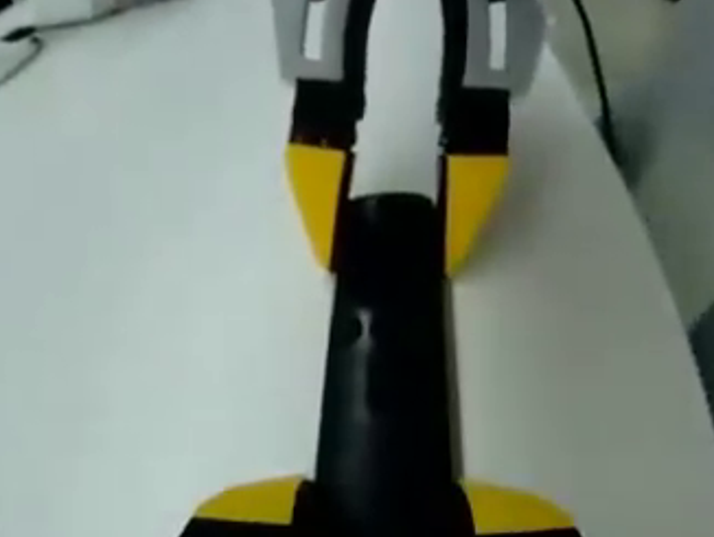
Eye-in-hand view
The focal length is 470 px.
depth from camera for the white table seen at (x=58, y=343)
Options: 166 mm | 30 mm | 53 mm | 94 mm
166 mm

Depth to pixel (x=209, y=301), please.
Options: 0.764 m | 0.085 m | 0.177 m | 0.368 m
0.177 m

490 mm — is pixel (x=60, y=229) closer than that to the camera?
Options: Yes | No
Yes

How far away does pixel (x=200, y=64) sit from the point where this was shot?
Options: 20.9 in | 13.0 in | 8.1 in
13.0 in

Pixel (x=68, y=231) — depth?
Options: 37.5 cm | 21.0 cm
21.0 cm

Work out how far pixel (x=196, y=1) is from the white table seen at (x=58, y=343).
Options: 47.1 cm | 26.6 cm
47.1 cm

